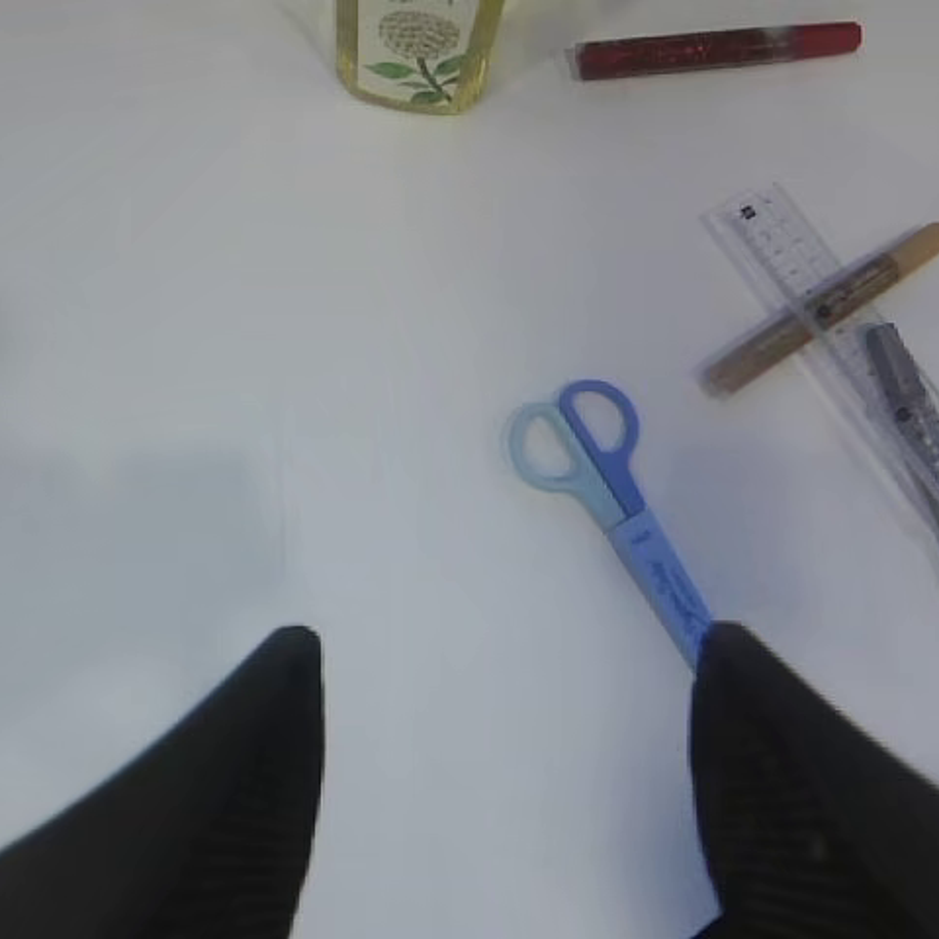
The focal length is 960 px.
Prompt: Does the end effector need a leftward or rightward shift to align with the scissors located at (597,480)?
Response: Looks like right.

Prompt: In the picture from the camera on the wrist, what's the up/down difference between the red glue pen and the gripper's direction line?
Response: The red glue pen is 81 mm up.

Prompt: How far is the red glue pen beyond where the jaws currently end, along the gripper axis?
Response: The red glue pen: 352 mm.

Prompt: Should you shift left or right to be lined up with the red glue pen?
Response: My answer: right.

Prompt: how far the bottle from gripper fingers
Response: My estimate: 293 mm.

